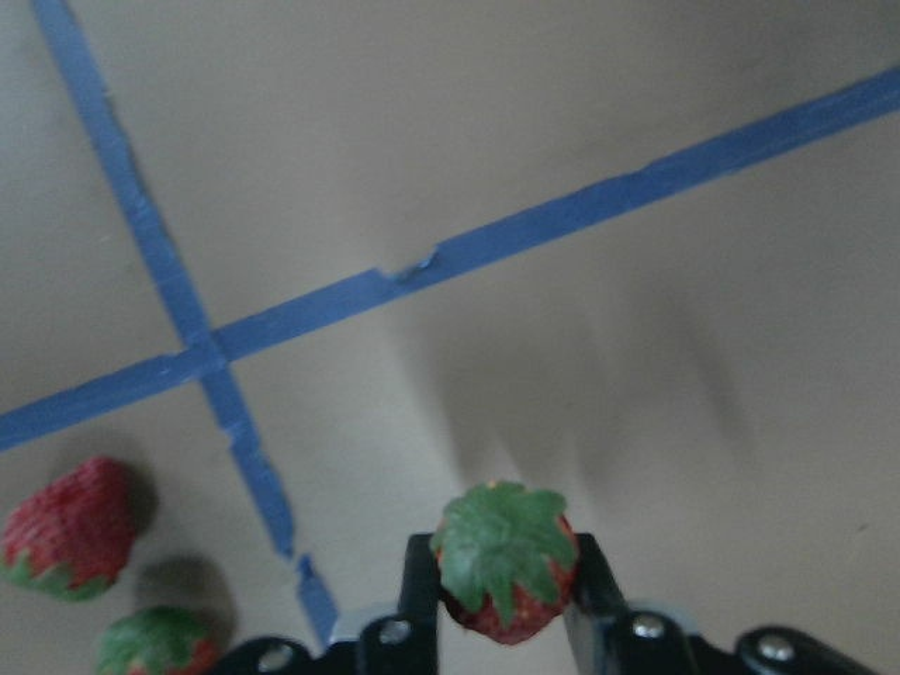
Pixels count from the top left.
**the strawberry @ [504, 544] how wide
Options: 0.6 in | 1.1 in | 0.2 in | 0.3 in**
1.1 in

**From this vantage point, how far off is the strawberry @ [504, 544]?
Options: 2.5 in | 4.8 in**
4.8 in

